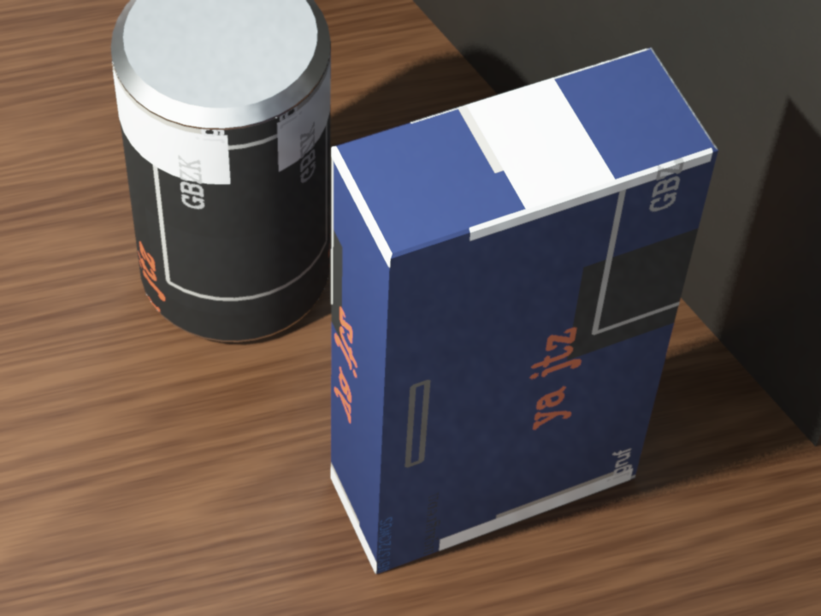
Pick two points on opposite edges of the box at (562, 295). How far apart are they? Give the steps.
Real size ~ 11.3 cm
Endpoints: (331, 367), (691, 255)
Apparent size = sqrt((691 - 331)**2 + (367 - 255)**2) = 377 px
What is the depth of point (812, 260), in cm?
62.1
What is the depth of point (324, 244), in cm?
67.6
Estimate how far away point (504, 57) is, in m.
0.736
